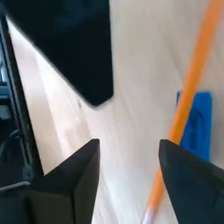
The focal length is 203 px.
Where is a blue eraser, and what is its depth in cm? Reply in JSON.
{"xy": [201, 127], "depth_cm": 12.5}
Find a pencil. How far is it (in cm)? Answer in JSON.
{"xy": [194, 73], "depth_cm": 12.8}
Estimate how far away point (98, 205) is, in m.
0.190
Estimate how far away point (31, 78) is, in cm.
26.5
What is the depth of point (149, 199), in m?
0.154
